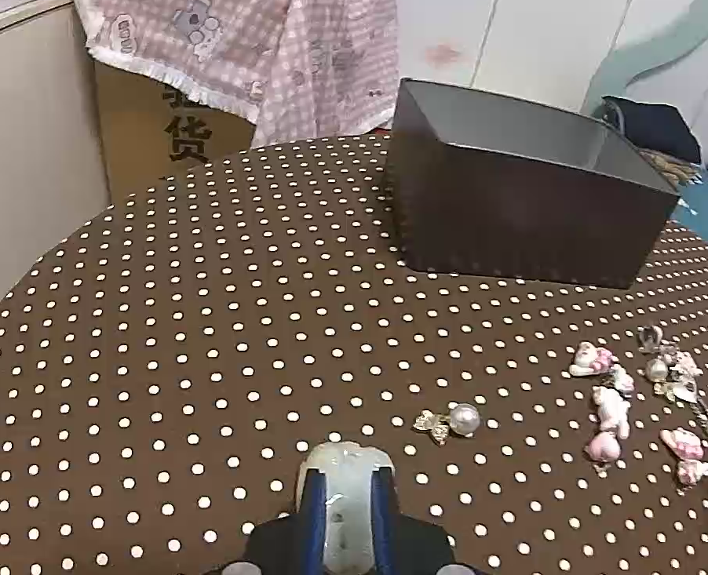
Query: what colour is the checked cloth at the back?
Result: The checked cloth is pink and white.
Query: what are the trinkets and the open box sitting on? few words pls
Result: a round table with a polka-dot cover
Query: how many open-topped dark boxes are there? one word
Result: One
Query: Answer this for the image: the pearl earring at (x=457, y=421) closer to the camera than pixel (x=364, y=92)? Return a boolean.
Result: true
